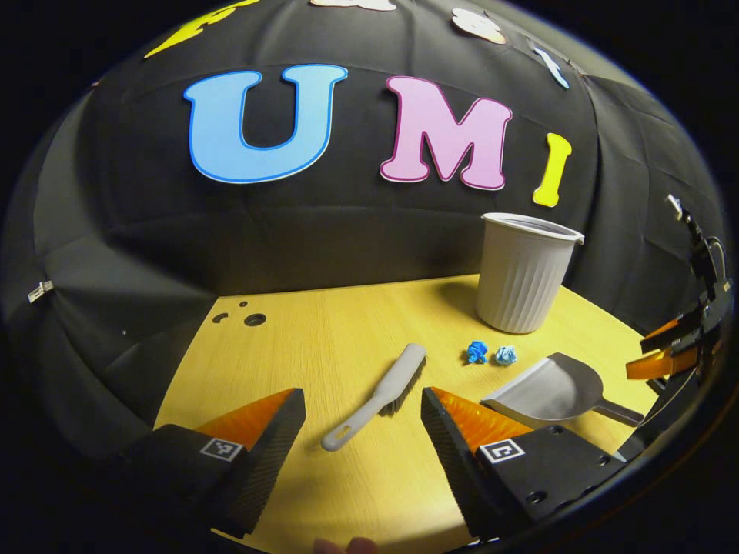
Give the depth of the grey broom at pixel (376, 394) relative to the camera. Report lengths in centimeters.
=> 29.9
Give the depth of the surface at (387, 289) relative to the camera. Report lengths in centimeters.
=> 70.1
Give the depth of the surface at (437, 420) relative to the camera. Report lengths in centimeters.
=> 10.9
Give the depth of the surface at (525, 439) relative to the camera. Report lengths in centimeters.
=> 6.4
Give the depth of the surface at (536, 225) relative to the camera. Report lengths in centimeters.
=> 54.7
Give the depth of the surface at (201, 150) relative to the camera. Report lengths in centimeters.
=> 34.5
